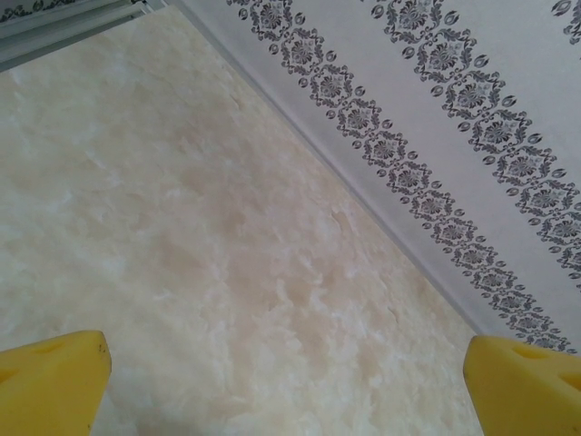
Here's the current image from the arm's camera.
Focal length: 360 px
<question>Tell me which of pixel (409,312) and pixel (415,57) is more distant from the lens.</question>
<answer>pixel (409,312)</answer>
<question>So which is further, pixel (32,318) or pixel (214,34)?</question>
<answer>pixel (214,34)</answer>
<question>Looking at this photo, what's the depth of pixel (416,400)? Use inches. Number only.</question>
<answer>18.8</answer>
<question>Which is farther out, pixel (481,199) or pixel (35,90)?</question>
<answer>pixel (481,199)</answer>
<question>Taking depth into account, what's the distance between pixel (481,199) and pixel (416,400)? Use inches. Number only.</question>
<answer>11.6</answer>
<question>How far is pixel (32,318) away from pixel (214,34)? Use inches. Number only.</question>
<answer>16.7</answer>
